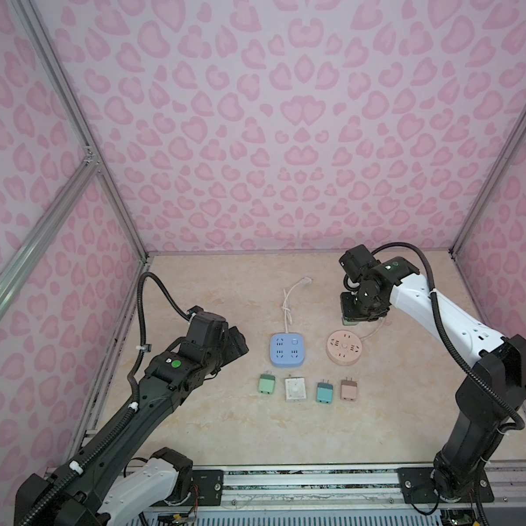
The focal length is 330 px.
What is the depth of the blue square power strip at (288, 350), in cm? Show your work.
Opposite edges: (270, 350), (305, 350)
True size ≈ 10.0 cm
Size in pixels = 305 - 270 = 35 px
Distance from the camera = focal length * true size / size in pixels = 330 * 10.0 / 35 = 94.3 cm
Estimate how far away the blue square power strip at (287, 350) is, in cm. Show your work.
Opposite edges: (287, 333), (287, 367)
True size ≈ 9.8 cm
Size in pixels = 367 - 333 = 34 px
Distance from the camera = focal length * true size / size in pixels = 330 * 9.8 / 34 = 95.1 cm
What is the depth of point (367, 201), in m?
1.11
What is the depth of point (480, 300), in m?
1.14
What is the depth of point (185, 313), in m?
0.71
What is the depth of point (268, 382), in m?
0.89
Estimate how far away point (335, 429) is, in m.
0.83
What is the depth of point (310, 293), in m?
1.11
